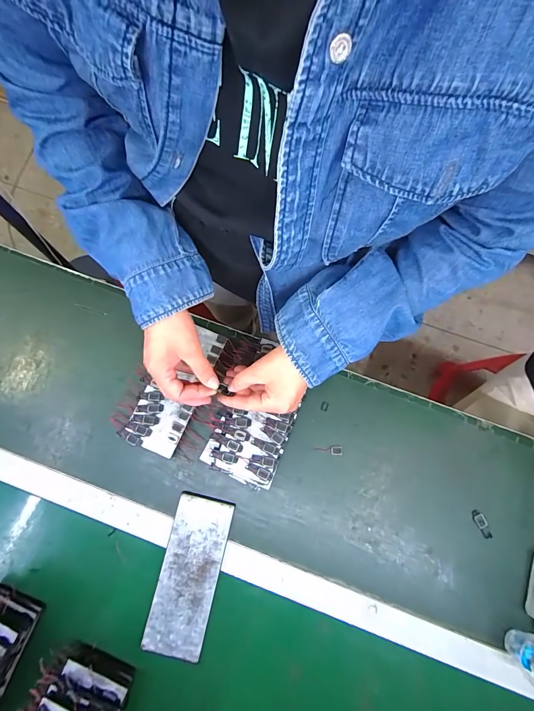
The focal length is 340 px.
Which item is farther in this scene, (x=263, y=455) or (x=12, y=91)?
(x=263, y=455)

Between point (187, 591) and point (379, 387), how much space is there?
0.410 metres

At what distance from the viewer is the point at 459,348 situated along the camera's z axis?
1.297 metres

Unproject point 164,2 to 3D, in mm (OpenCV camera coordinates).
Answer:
(-52, -180, 172)

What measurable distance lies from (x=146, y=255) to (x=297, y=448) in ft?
1.134

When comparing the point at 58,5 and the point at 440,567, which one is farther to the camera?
the point at 440,567

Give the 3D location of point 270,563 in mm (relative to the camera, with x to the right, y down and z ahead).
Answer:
(5, 298, 484)

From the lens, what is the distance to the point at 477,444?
52.8cm

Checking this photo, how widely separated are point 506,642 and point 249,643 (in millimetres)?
354

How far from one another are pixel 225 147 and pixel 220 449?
0.373 metres

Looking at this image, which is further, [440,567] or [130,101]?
[440,567]

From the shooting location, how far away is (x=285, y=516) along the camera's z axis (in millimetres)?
497

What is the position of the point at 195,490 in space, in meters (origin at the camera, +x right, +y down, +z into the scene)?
(-0.106, 0.201, 0.502)

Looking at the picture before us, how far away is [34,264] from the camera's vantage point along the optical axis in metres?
0.565

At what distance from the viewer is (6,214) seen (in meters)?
0.831

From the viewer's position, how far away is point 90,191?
0.336 meters

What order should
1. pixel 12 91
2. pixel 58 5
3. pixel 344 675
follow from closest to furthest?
pixel 58 5, pixel 12 91, pixel 344 675

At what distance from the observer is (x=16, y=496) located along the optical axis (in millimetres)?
529

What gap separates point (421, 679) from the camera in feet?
1.486

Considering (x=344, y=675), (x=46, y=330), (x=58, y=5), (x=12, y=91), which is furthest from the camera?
(x=46, y=330)

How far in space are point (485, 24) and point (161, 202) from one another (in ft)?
0.918

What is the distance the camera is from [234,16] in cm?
16.2

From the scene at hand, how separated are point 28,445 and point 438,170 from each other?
0.609 metres
